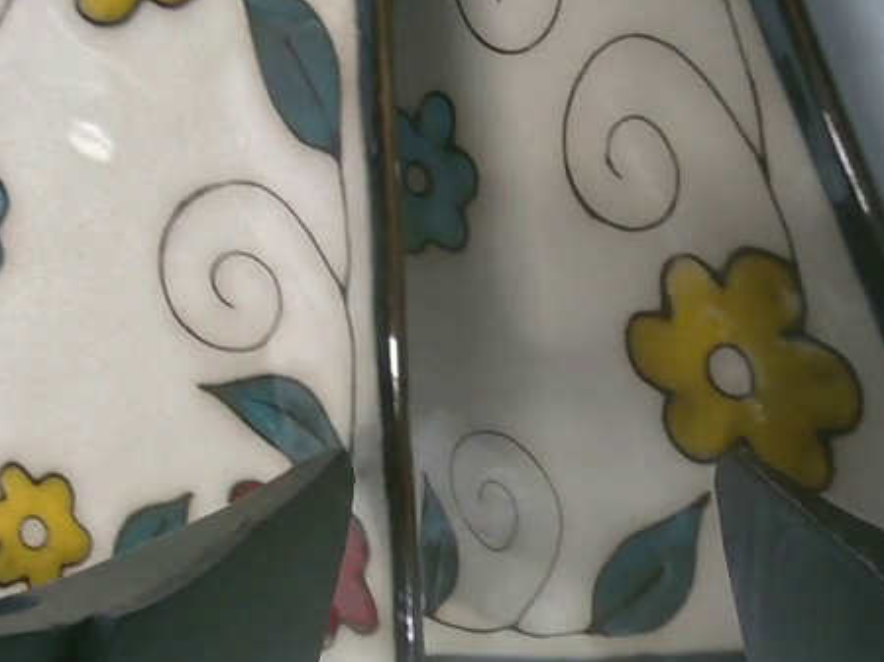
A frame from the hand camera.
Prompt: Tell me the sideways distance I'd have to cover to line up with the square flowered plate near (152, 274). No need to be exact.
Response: 9 cm to the left

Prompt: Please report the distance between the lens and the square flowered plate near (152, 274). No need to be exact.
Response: 17 cm

